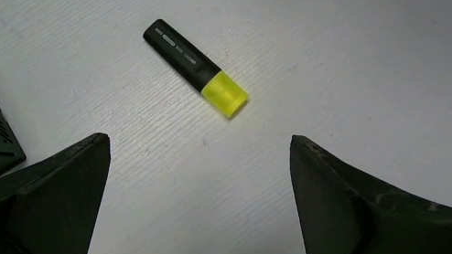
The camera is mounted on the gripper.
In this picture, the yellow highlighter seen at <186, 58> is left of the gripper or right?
Left

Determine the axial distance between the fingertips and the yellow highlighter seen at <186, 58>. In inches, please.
About 5.5 in

